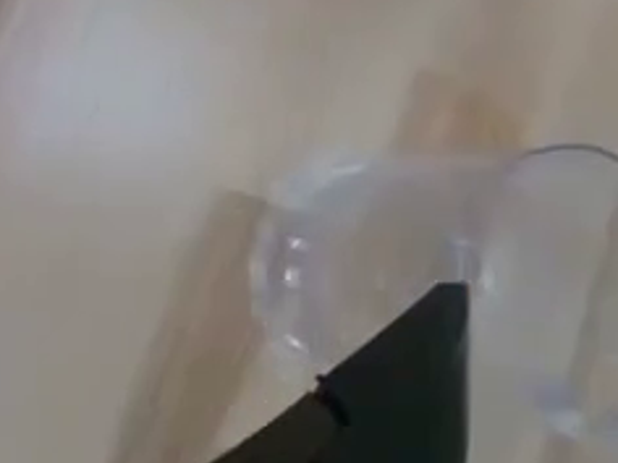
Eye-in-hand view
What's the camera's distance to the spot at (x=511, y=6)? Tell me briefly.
The spot at (x=511, y=6) sits about 245 millimetres away.
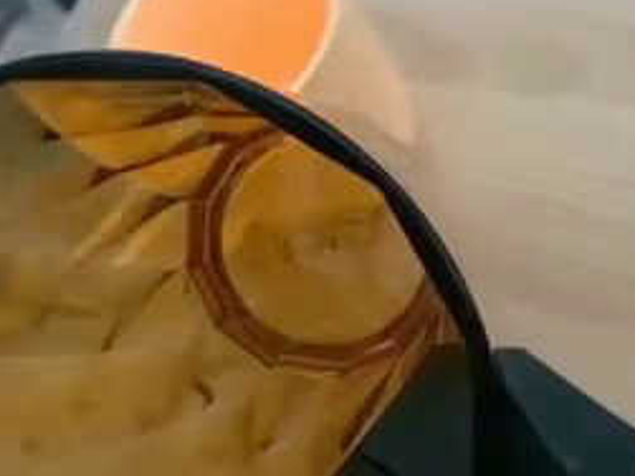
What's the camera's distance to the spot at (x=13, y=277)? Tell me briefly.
The spot at (x=13, y=277) sits about 140 millimetres away.
